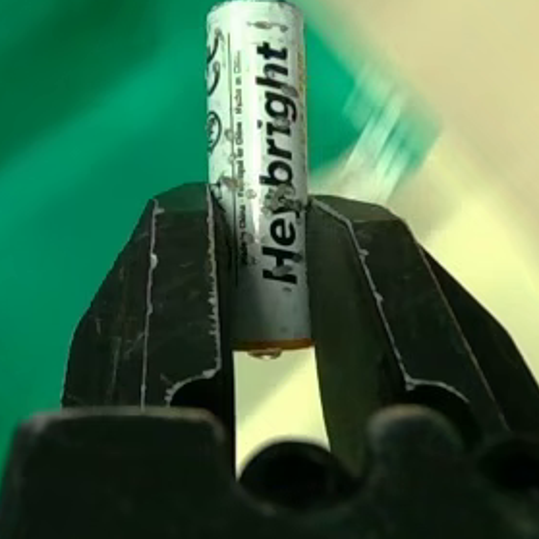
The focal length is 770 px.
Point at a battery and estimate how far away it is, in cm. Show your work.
Pixel: (255, 35)
Endpoints: (208, 178), (307, 175)
Size in the image = √((307 − 208)² + (178 − 175)²) = 99 px
Actual size ≈ 1.5 cm
Distance from the camera = focal length × actual size / size in the image = 770 × 1.5 / 99 = 11.7 cm
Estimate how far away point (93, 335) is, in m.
0.072
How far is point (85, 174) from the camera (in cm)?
23.6
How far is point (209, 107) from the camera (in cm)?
11.9
